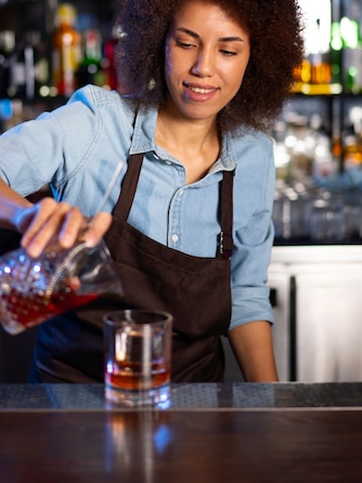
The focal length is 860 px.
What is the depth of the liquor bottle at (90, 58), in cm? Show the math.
Edges: (92, 28), (84, 86)
Real size ≈ 24.7 cm
Size in the image = √((92 − 84)² + (86 − 28)²) = 59 px
Distance = focal length × real size ÷ size in the image = 860 × 24.7 ÷ 59 = 360.0 cm
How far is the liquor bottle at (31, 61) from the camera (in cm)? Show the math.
Edges: (30, 30), (29, 100)
Real size ≈ 28.5 cm
Size in the image = √((30 − 29)² + (100 − 30)²) = 70 px
Distance = focal length × real size ÷ size in the image = 860 × 28.5 ÷ 70 = 350.1 cm
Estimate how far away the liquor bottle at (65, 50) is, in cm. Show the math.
Edges: (66, 4), (66, 96)
Real size ≈ 38.7 cm
Size in the image = 96 − 4 = 92 px
Distance = focal length × real size ÷ size in the image = 860 × 38.7 ÷ 92 = 361.8 cm
